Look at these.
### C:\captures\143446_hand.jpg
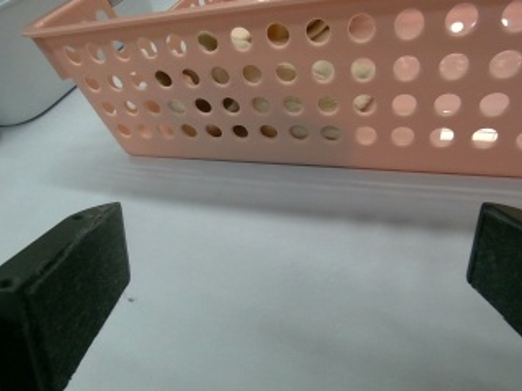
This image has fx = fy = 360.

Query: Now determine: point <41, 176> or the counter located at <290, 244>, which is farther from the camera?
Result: point <41, 176>
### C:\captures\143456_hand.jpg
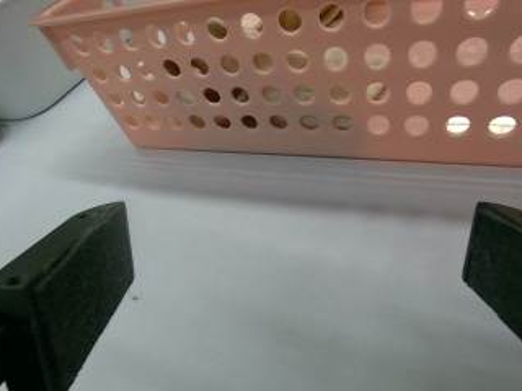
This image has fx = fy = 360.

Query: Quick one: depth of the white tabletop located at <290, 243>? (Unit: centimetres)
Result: 14.7 centimetres
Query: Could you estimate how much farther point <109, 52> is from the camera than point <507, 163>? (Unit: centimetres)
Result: 2.3 centimetres
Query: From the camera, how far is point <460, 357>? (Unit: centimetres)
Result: 10.4 centimetres
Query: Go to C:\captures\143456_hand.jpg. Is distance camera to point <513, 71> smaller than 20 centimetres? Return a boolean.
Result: true
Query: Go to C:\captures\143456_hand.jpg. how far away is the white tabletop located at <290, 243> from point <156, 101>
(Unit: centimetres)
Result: 10.0 centimetres
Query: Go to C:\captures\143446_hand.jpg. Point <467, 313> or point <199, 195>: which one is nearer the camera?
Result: point <467, 313>
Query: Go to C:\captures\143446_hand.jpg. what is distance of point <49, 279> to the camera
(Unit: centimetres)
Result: 6.3 centimetres
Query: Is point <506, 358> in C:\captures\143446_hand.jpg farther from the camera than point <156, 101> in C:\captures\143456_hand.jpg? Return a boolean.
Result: false
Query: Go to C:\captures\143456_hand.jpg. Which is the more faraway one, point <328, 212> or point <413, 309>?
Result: point <328, 212>
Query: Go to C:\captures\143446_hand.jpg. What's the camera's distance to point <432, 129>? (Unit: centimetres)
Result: 13.9 centimetres
